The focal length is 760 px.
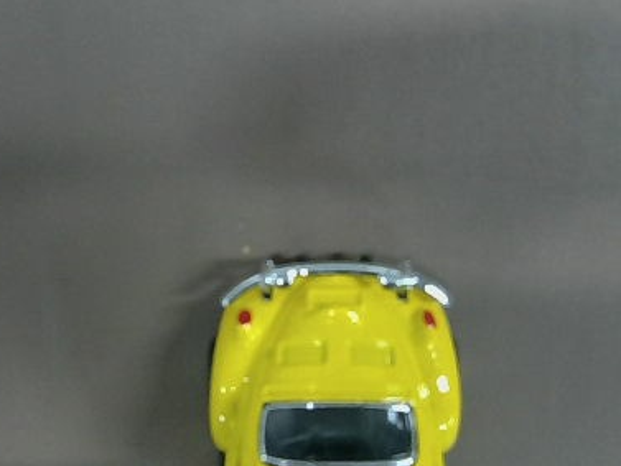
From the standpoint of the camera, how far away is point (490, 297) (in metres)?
0.151

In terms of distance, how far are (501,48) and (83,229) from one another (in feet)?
0.270

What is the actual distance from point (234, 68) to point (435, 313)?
0.056 metres

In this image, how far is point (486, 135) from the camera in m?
0.141

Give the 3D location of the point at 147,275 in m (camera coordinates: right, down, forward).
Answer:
(-0.032, 0.008, 0.146)

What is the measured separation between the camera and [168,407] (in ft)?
0.509

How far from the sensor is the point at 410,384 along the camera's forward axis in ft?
0.420

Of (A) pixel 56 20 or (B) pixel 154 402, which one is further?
(B) pixel 154 402

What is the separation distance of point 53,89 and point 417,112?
2.54 inches

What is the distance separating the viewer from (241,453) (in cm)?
12.6

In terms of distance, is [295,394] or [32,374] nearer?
[295,394]

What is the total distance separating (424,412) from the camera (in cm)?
12.8

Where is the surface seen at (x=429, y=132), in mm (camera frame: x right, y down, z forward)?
(21, -18, 141)

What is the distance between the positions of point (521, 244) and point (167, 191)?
0.068 metres

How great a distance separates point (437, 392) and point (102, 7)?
0.286 feet

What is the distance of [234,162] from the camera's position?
0.460 ft

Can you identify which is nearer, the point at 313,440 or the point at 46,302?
the point at 313,440

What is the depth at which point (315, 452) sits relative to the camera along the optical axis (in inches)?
4.89

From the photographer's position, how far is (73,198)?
141 mm

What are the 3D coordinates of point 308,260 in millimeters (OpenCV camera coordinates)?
(0, 5, 147)
